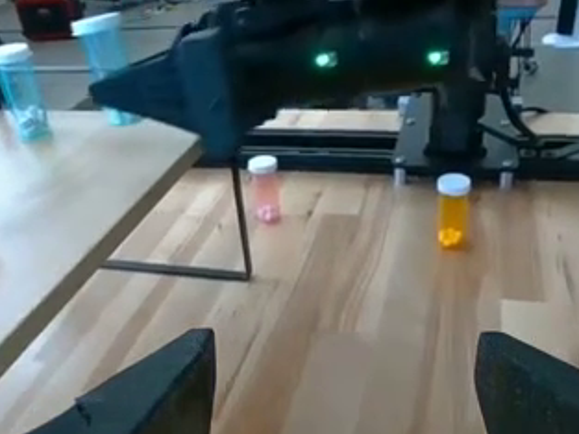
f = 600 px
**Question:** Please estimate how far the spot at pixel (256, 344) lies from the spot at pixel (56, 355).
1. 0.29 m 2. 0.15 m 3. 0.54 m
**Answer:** 2

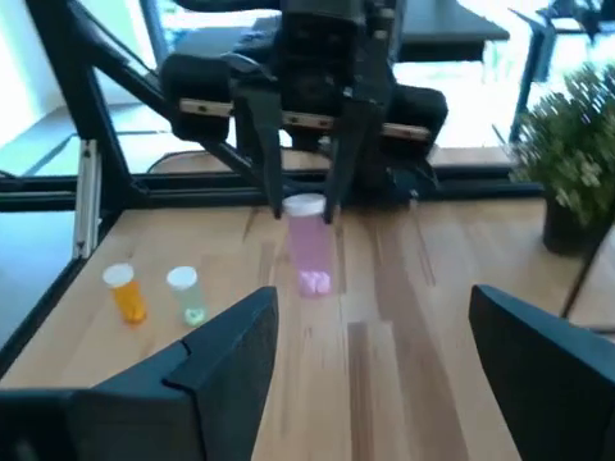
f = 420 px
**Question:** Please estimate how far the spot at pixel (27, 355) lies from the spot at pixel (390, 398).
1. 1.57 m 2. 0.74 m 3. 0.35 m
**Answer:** 3

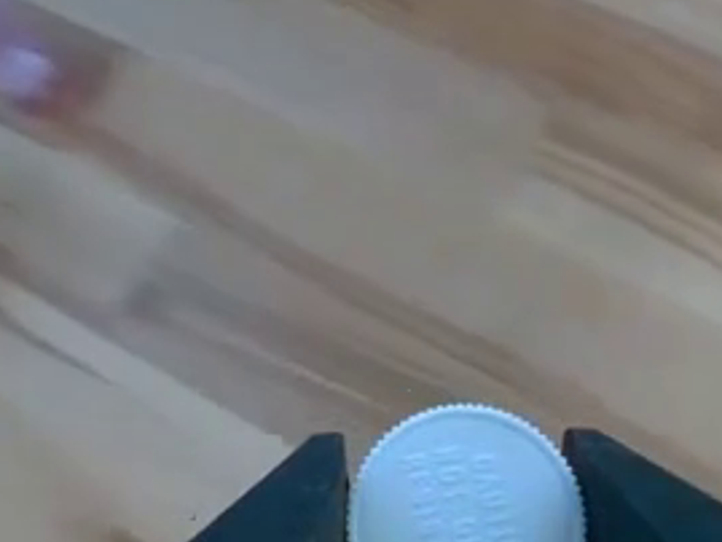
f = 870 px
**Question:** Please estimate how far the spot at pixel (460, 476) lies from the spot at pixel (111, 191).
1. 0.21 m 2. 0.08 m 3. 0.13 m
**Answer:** 1

